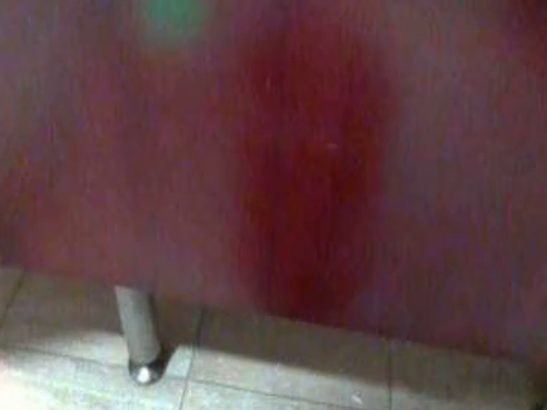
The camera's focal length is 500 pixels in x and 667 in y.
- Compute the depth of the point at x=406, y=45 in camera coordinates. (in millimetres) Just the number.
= 366
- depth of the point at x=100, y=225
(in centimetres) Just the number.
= 51.4
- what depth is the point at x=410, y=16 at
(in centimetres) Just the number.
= 35.5
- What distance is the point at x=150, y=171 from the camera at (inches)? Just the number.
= 18.3
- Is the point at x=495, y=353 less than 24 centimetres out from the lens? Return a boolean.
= false
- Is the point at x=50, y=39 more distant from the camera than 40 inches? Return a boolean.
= false
